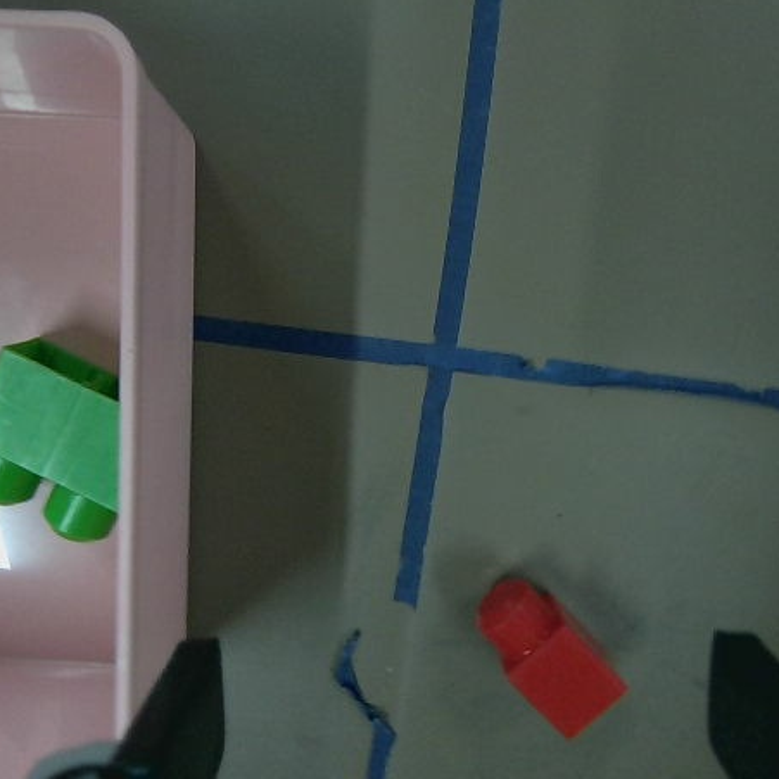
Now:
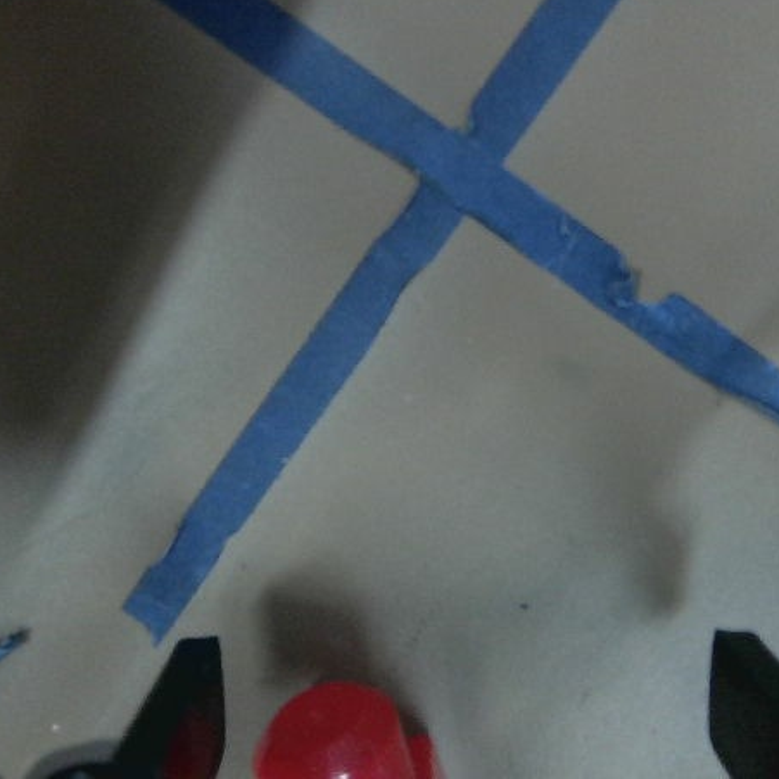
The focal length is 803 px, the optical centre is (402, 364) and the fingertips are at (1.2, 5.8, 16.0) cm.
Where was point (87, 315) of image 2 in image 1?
[326, 481]
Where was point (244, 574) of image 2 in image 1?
[437, 559]
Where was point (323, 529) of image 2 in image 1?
[460, 523]
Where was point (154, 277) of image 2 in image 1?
[346, 452]
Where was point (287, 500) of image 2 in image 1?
[439, 518]
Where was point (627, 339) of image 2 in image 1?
[540, 386]
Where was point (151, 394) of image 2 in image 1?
[365, 501]
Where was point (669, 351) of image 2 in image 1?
[560, 382]
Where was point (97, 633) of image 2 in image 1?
[388, 616]
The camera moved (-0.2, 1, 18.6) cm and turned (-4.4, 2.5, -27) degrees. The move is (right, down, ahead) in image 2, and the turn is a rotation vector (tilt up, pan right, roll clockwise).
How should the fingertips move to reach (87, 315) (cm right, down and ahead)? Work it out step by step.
Same point in image 1: (326, 481)
Lens distortion: small
Without the rotation = (326, 481) rotated by (4.4, -2.5, 27) degrees = (262, 366)
Disparity in x = 262 - 87 = 175 px
Pixels from centre = 262 - 402 = -140 px
Depth = (focal length * move right - pixels from centre * move ahead) / disparity = (803 * (-0.2) - (-140) * 18.6) / 175 = (-160.6 - (-2604)) / 175 = 2443.4 / 175 = 14.0 cm
Right of the camera = (x - centre x) * depth / focal length = (87 - 402) * 14.0 / 803 = -5.5 cm
Down from the camera = (y - centre y) * depth / focal length = (315 - 364) * 14.0 / 803 = -0.9 cm
From the fingertips = (right, down, depth) - fingertips = (-5.5, -0.9, 14.0) - (1.2, 5.8, 16.0) = (-6.7, -6.7, -2.0) cm
Would the fingertips close on that exact spot? no
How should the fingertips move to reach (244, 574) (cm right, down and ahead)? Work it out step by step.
Same point in image 1: (437, 559)
Lens distortion: small
Without the rotation = (437, 559) rotated by (4.4, -2.5, 27) degrees = (326, 484)
Disparity in y = 484 - 574 = -90 px
Pixels from centre = 484 - 364 = 120 px
Depth = (focal length * move down - pixels from centre * move ahead) / disparity = (803 * 1 - 120 * 18.6) / (-90) = (803 - 2232) / (-90) = -1429 / (-90) = 15.9 cm
Right of the camera = (x - centre x) * depth / focal length = (244 - 402) * 15.9 / 803 = -3.1 cm
Down from the camera = (y - centre y) * depth / focal length = (574 - 364) * 15.9 / 803 = 4.2 cm
From the fingertips = (right, down, depth) - fingertips = (-3.1, 4.2, 15.9) - (1.2, 5.8, 16.0) = (-4.3, -1.6, -0.1) cm
Would the fingertips close on that exact spot? maybe
